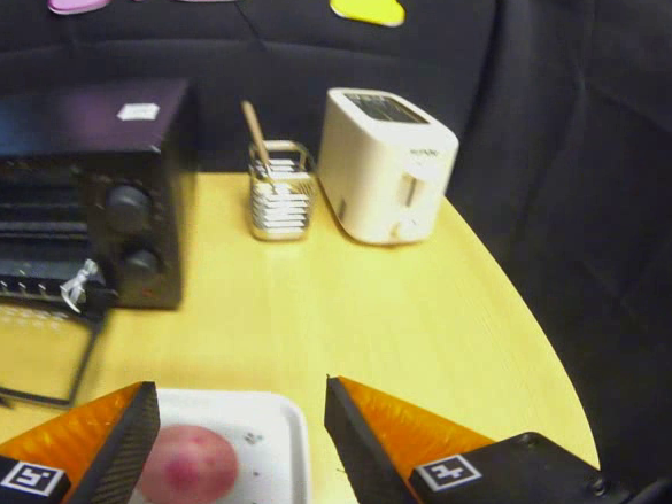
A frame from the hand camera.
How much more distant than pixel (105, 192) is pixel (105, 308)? 64 millimetres behind.
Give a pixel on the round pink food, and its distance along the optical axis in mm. (190, 467), 215 millimetres
